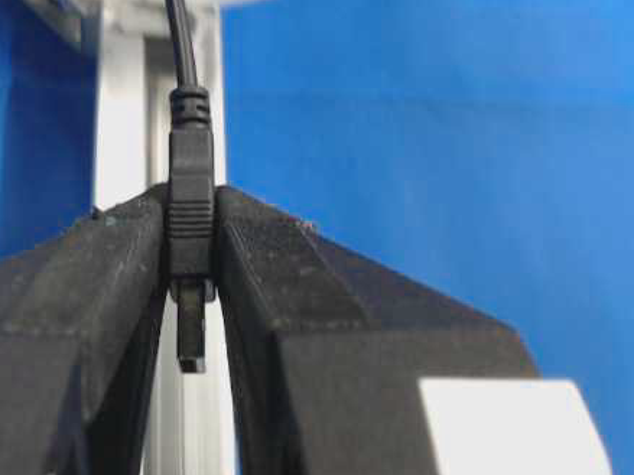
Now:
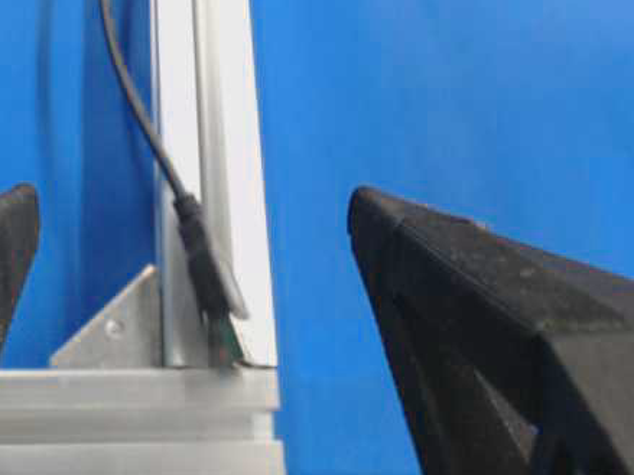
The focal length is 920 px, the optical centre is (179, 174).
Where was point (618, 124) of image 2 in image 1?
out of view
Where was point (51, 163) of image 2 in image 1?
out of view
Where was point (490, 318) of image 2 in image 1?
on the gripper
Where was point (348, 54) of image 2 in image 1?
out of view
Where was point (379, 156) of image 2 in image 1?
out of view
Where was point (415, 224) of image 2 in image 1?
on the gripper
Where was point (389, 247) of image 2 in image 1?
on the gripper
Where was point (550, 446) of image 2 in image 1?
on the gripper
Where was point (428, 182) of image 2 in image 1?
out of view
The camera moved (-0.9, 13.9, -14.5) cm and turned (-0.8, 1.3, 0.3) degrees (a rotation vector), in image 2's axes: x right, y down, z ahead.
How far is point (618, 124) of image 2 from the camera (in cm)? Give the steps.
In image 1: out of view, so can't triangulate
Estimated depth: about 33.5 cm
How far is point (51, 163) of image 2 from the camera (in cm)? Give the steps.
In image 1: out of view, so can't triangulate
Estimated depth: about 29.5 cm
